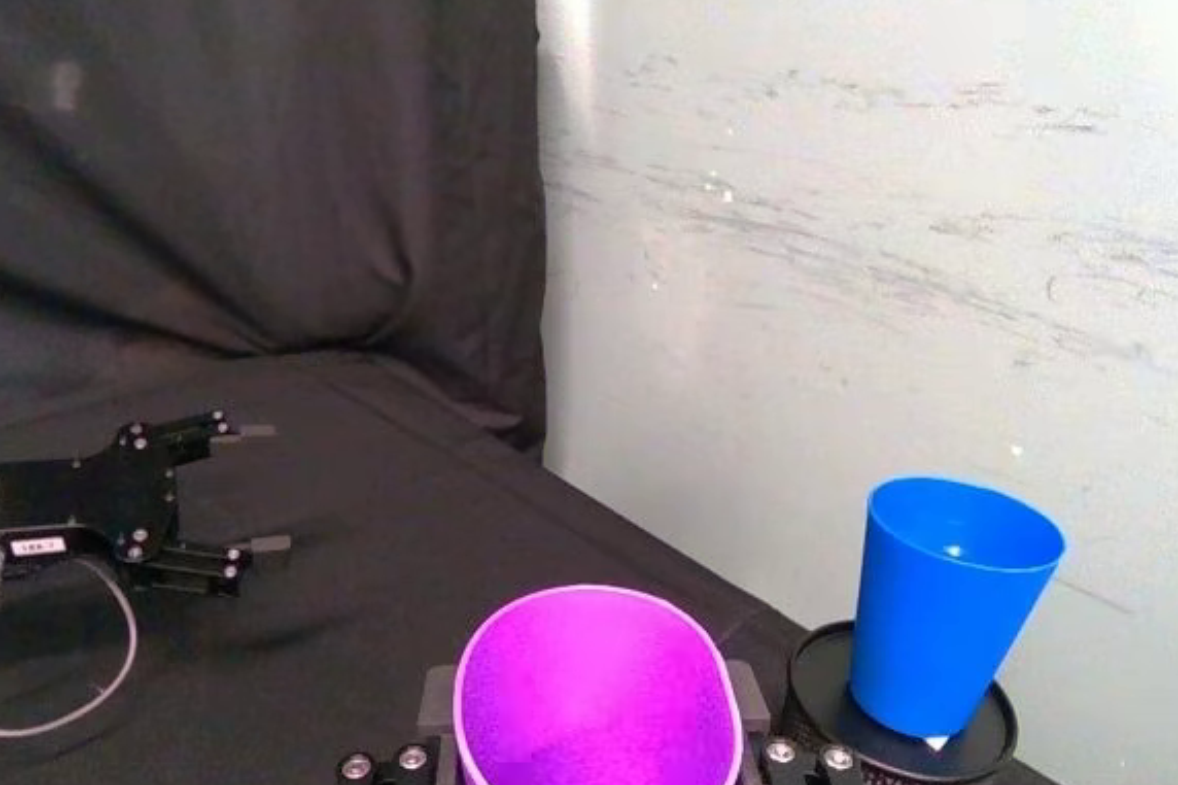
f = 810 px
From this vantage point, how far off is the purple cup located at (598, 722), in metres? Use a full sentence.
Along the camera's viewing axis, the purple cup located at (598, 722) is 0.171 metres out.
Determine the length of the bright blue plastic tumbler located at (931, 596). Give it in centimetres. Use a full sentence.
Lengthwise, the bright blue plastic tumbler located at (931, 596) comes in at around 9.5 centimetres.
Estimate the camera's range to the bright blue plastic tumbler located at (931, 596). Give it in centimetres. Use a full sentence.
From the lens, the bright blue plastic tumbler located at (931, 596) is about 26.5 centimetres away.
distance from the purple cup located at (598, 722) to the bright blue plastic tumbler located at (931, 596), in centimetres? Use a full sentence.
The purple cup located at (598, 722) and the bright blue plastic tumbler located at (931, 596) are 15.1 centimetres apart.
